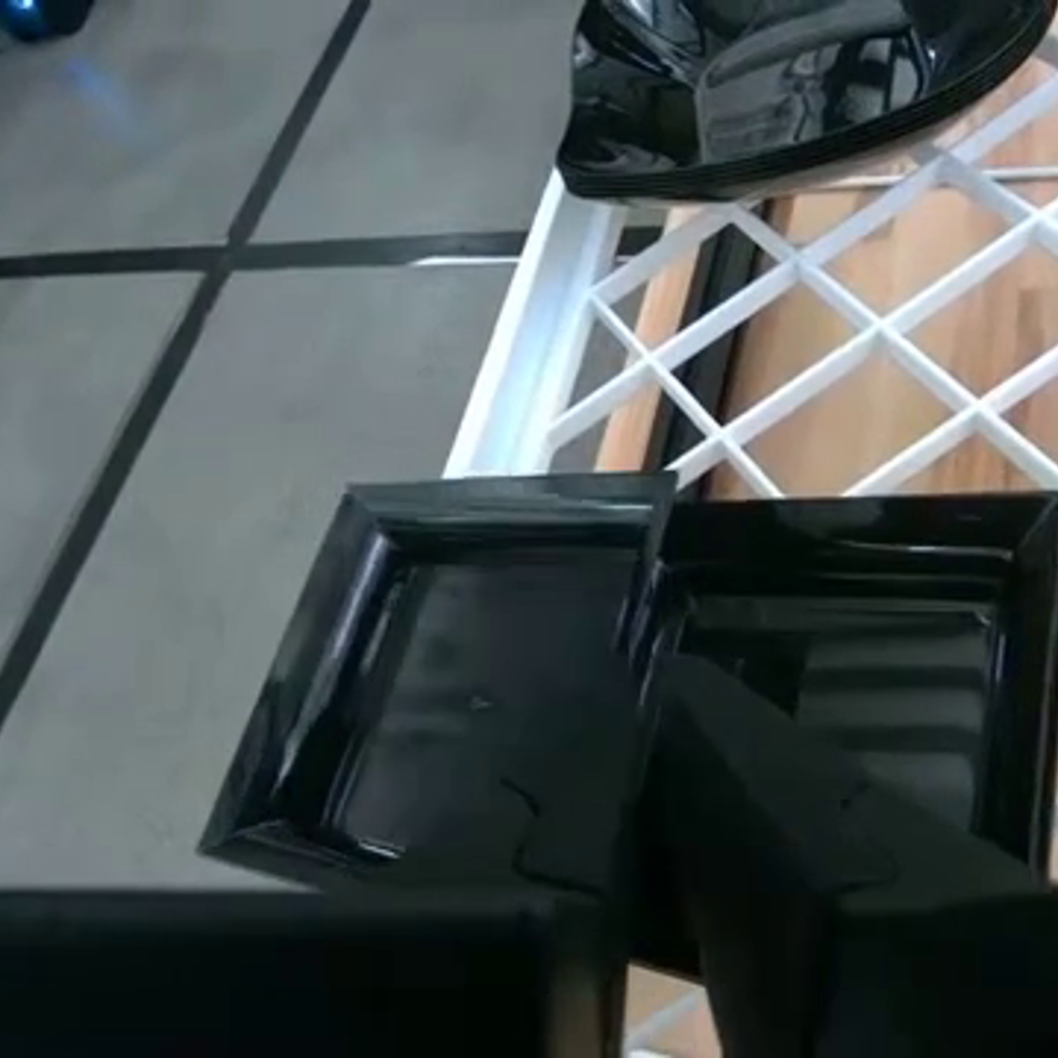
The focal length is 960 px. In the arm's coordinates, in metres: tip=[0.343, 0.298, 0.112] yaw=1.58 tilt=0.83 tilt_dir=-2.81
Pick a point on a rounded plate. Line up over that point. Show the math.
Rounded plate: at (812, 69)
Where the gripper would land: (814, 862)
Gap right in the image ≈ 0.028 m
Gap up in the image ≈ 0.126 m
Image right, in the arm's axes = (cos(yaw), sin(yaw)) = (cos(1.58), sin(1.58)) = (-0.009, 1.000)
Image up, in the arm's axes = (-sin(yaw), cos(yaw)) = (-1.000, -0.009)
Move = gap right * image right + gap up * image up = 0.028 * (-0.009, 1.000) + 0.126 * (-1.000, -0.009) = (-0.126, 0.027) m
Goal = tip + move = (0.343, 0.298) + (-0.126, 0.027) = (0.217, 0.325) m
Length of the move = sqrt((-0.126)^2 + 0.027^2) = 0.129 m
Lined up before the move (within 0.02 m)? 0.129 >= 0.02, so no
